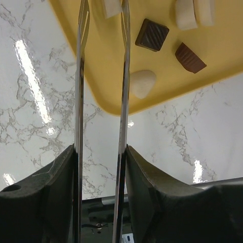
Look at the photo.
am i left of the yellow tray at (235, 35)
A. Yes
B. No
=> A.
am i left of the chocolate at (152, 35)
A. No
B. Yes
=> B.
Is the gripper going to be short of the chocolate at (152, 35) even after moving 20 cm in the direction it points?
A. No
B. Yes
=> A.
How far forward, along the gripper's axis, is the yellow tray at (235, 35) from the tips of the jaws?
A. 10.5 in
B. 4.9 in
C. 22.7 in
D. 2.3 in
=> B.
